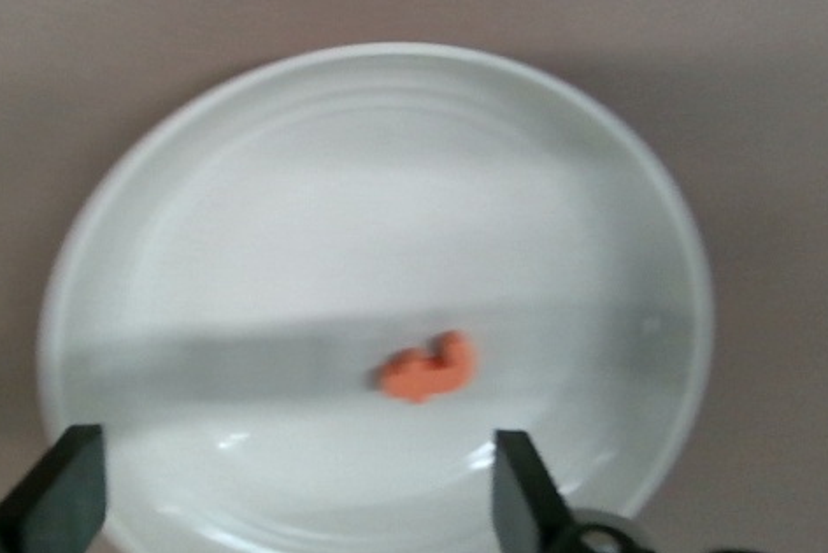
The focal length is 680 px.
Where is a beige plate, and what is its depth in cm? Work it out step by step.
Position in the image: (362, 197)
Edge pixels: (39, 330), (713, 330)
Size in the image = 713 - 39 = 674 px
Physical size ~ 19.9 cm
Depth = focal length * physical size / size in the image = 680 * 19.9 / 674 = 20.1 cm
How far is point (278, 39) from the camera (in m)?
0.196
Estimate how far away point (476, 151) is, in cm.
20.2
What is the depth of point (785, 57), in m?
0.209
